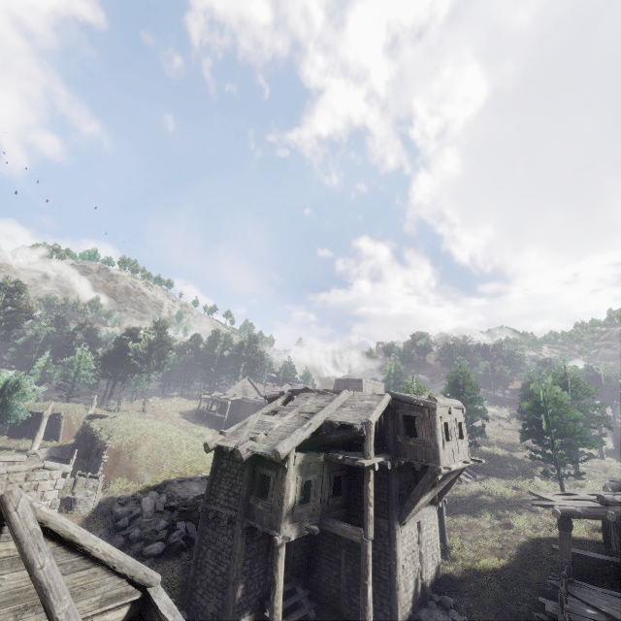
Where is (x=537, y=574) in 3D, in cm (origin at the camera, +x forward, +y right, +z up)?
(1580, 1153, -1345)

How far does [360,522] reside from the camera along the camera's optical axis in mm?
15086

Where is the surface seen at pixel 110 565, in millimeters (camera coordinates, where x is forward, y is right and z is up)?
(8844, -5707, -7255)

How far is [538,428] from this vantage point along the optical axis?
85.1 feet

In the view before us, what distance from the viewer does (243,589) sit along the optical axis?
13.0 meters

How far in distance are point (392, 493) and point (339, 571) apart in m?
4.82

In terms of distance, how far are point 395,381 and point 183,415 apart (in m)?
35.8

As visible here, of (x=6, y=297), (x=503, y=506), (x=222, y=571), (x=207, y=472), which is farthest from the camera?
(x=6, y=297)

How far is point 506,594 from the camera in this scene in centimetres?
1456

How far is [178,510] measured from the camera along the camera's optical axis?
65.5ft

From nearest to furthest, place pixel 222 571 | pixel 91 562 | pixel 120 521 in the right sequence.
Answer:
pixel 91 562, pixel 222 571, pixel 120 521

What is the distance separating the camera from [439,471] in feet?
44.7

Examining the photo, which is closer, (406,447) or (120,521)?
(406,447)

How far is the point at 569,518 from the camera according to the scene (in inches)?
551

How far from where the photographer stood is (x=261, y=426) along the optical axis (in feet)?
53.5

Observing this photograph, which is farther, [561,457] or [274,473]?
[561,457]

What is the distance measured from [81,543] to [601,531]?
2932cm

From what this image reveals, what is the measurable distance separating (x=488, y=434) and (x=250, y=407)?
127 feet

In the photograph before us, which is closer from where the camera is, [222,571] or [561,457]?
[222,571]

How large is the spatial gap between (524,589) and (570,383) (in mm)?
26006

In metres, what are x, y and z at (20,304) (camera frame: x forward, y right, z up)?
(46.78, -43.64, 0.95)

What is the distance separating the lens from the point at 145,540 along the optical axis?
17641 millimetres

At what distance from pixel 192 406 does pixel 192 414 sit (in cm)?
759
